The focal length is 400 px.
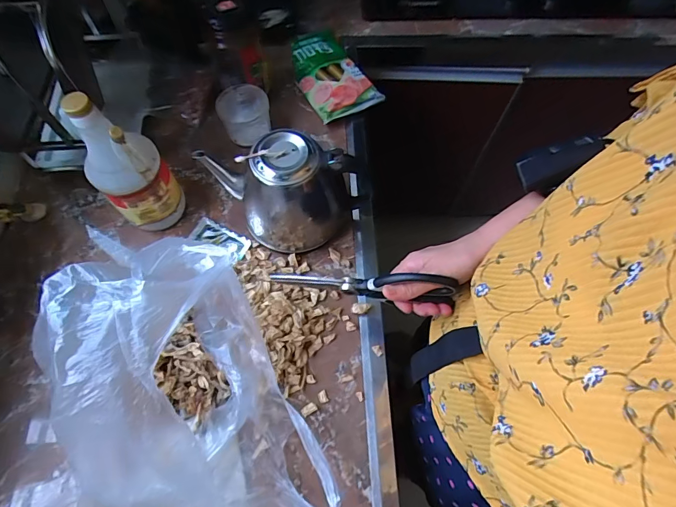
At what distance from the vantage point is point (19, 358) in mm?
515

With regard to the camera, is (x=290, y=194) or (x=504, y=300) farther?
(x=290, y=194)

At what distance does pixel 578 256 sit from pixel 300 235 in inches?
14.75

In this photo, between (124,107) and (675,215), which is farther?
(124,107)

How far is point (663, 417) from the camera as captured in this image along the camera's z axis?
15.2cm

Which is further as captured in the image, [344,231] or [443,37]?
[443,37]

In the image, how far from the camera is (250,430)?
0.469 meters

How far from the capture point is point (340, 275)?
0.566 metres

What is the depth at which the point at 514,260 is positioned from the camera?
330 mm

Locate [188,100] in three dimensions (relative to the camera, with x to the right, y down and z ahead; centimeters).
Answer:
(-25.1, -25.7, 66.3)

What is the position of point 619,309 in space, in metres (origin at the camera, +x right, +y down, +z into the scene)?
(0.149, 0.030, 0.209)

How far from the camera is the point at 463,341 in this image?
14.74 inches

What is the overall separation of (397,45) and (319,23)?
162 mm

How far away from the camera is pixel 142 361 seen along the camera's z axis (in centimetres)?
30.8

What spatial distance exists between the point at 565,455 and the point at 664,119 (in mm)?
194

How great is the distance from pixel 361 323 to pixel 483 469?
0.232 meters

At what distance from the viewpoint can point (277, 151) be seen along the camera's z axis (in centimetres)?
47.7

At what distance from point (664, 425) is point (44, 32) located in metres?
0.621

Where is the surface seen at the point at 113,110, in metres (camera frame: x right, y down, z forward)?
(-0.383, -0.245, 0.674)

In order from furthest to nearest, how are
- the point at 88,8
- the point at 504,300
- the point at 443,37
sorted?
the point at 443,37 → the point at 88,8 → the point at 504,300

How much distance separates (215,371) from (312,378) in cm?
12.0

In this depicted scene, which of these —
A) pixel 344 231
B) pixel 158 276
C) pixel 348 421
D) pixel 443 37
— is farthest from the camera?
pixel 443 37

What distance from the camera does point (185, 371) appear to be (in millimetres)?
486
